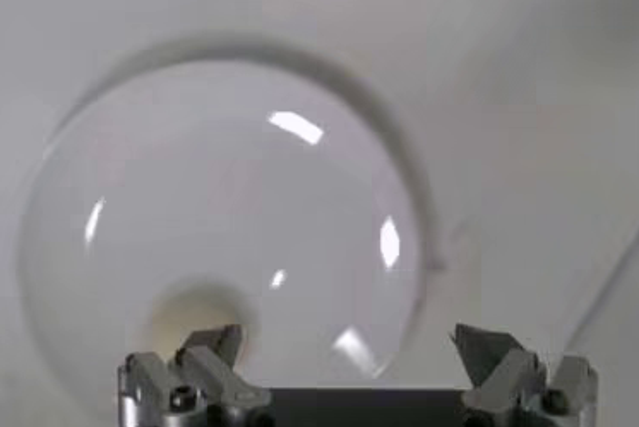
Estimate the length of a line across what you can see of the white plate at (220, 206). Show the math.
Real span ~ 29.9 cm
Edges: (19, 261), (410, 200)
Span in pixels = sqrt((410 - 19)**2 + (261 - 200)**2) = 396 px
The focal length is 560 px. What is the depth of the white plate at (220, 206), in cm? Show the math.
Depth = focal length * real span / span in pixels = 560 * 29.9 / 396 = 42.3 cm
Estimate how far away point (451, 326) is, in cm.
49.6
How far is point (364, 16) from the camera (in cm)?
44.3
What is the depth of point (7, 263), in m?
0.44
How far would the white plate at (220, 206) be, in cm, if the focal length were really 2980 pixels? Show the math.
Depth = focal length * real span / span in pixels = 2980 * 29.9 / 396 = 225.0 cm
